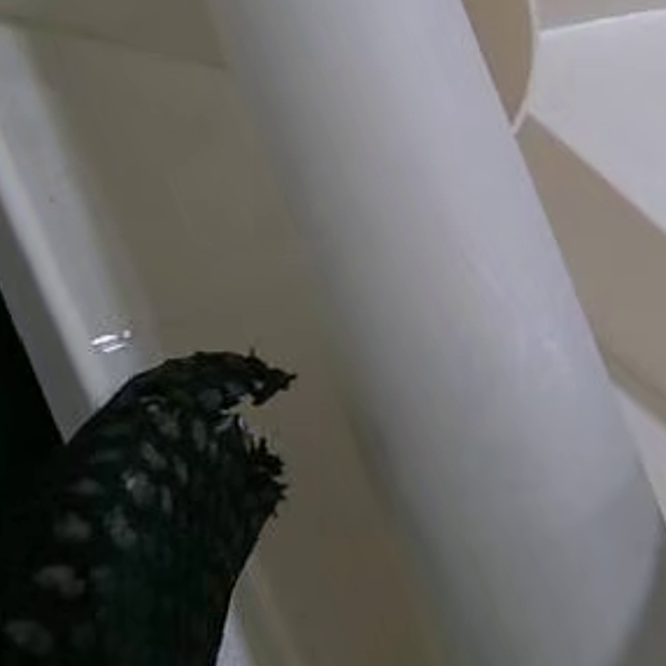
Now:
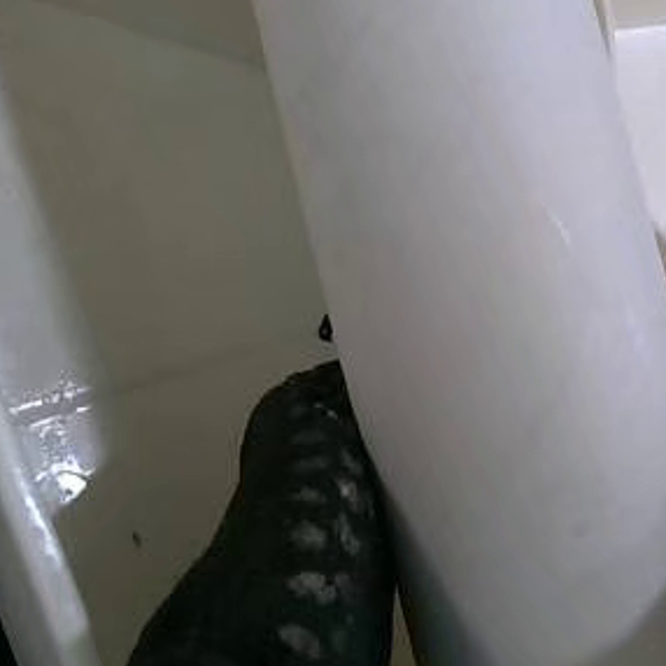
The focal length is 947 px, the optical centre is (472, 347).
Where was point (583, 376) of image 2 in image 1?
[461, 201]
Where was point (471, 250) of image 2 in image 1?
[374, 121]
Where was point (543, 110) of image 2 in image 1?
[425, 19]
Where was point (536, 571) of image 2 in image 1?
[437, 349]
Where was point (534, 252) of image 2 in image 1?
[421, 118]
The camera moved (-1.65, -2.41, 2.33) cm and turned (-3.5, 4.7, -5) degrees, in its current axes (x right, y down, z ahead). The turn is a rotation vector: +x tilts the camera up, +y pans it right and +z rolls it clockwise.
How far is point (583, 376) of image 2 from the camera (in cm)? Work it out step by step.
In image 1: (461, 201)
Lens distortion: small
Corrected for the turn = (461, 201) rotated by (3.5, -4.7, 5) degrees = (398, 137)
Shift in y = 137 - 376 = -239 px
Pixels from centre = 137 - 347 = -210 px
Depth = (focal length * move down - pixels from centre * move ahead) / shift = (947 * (-2.41) - (-210) * 2.33) / (-239) = (-2282.27 - (-489.3)) / (-239) = -1792.97 / (-239) = 7.5 cm
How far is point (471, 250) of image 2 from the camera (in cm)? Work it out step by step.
In image 1: (374, 121)
Lens distortion: small
Corrected for the turn = (374, 121) rotated by (3.5, -4.7, 5) degrees = (316, 45)
Shift in y = 45 - 250 = -205 px
Pixels from centre = 45 - 347 = -302 px
Depth = (focal length * move down - pixels from centre * move ahead) / shift = (947 * (-2.41) - (-302) * 2.33) / (-205) = (-2282.27 - (-703.66)) / (-205) = -1578.61 / (-205) = 7.7 cm
